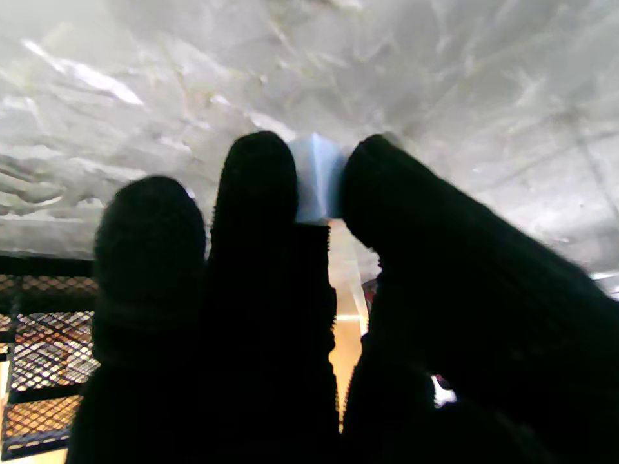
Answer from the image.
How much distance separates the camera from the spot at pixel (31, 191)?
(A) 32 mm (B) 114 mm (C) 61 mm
B
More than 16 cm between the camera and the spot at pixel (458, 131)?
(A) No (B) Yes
A
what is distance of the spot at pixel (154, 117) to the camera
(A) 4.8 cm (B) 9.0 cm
B
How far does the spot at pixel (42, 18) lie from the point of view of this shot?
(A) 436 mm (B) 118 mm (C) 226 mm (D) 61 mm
D
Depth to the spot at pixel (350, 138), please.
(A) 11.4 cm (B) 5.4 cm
A
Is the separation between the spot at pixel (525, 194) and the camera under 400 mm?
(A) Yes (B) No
A
